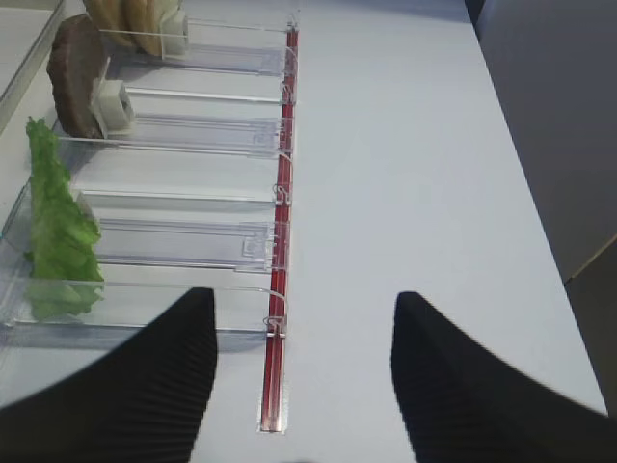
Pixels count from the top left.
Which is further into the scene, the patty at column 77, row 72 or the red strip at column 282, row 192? The red strip is further.
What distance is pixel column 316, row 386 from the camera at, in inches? It's 11.1 in away.
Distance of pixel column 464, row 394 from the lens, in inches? 2.9 in or so.
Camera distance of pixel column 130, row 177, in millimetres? Roughly 365 mm from the viewpoint.
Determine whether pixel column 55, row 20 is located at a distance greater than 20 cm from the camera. Yes
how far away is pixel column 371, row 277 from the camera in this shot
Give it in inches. Around 12.9 in.
